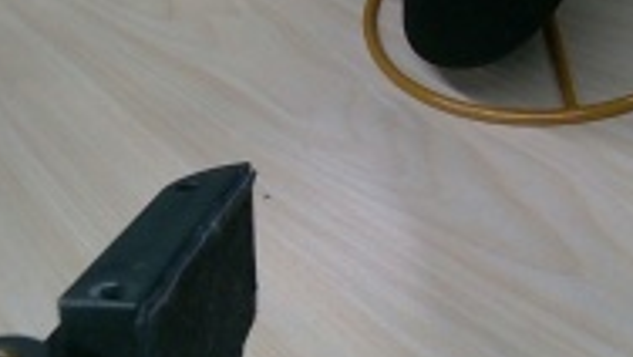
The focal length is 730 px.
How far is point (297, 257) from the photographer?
0.811ft

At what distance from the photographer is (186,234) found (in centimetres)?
8.3

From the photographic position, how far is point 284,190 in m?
0.270

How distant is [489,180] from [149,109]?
0.500ft

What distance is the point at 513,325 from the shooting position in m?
0.209

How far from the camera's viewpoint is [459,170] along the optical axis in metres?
0.254

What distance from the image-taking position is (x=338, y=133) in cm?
28.2

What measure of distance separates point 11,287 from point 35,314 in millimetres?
18

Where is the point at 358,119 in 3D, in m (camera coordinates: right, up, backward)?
(0.017, 0.023, -0.284)

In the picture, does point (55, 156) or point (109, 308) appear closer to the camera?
point (109, 308)

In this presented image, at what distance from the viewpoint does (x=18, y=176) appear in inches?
12.37

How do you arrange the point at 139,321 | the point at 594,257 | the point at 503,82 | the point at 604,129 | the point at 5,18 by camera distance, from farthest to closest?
the point at 5,18 → the point at 503,82 → the point at 604,129 → the point at 594,257 → the point at 139,321

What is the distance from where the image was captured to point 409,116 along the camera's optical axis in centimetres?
27.9

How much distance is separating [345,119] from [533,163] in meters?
0.077

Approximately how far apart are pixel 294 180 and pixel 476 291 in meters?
0.084

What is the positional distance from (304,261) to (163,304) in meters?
0.175

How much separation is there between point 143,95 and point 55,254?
0.084 meters

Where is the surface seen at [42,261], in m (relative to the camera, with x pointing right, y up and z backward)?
(-0.097, -0.029, -0.278)

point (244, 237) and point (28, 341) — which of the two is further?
point (244, 237)

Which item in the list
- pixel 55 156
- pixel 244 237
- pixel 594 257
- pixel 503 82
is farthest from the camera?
pixel 55 156

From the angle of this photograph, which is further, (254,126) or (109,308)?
(254,126)

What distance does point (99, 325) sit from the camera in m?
0.070

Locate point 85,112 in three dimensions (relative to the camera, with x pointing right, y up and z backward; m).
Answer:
(-0.099, 0.029, -0.332)
